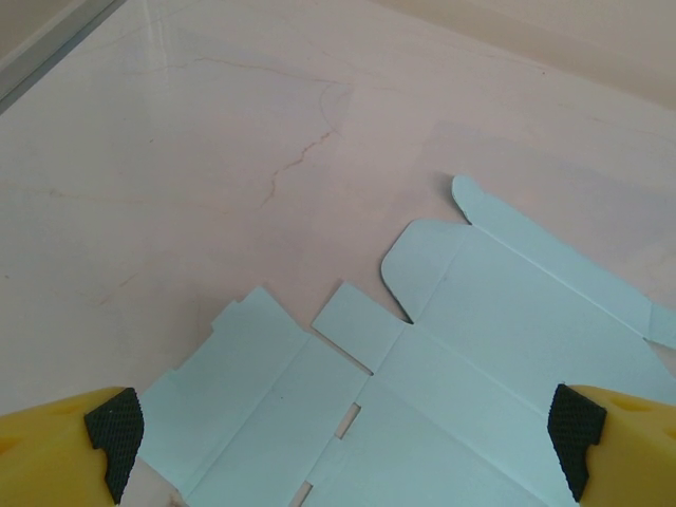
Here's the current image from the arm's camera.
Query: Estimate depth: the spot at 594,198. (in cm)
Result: I'd estimate 35.8 cm.
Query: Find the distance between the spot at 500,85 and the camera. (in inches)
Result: Approximately 16.5 in.
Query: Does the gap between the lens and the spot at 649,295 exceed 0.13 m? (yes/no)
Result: yes
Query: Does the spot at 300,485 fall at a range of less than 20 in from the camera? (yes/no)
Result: yes
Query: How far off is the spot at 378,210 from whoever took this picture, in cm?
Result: About 29.6 cm from the camera.
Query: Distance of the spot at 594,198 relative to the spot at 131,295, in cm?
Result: 36.7 cm or so.
